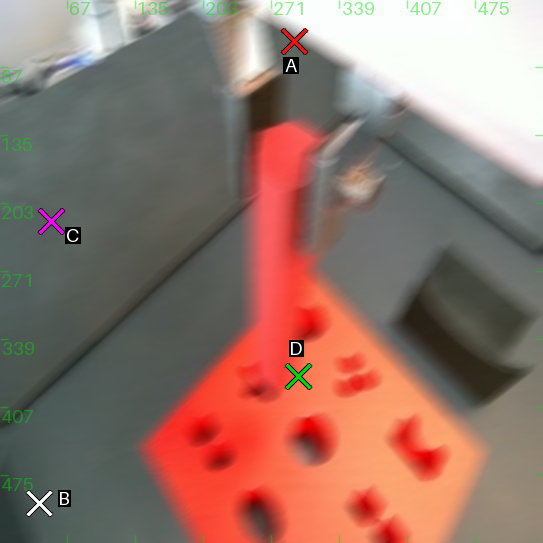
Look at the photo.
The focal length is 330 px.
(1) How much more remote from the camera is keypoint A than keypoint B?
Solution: The additional distance from the camera to keypoint A, beyond keypoint B, is 21.7 centimeters.
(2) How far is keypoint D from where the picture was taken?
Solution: From where the picture was taken, keypoint D is about 34.3 centimeters away.
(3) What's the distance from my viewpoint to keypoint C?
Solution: Keypoint C lies at roughly 37.1 centimeters from the camera.
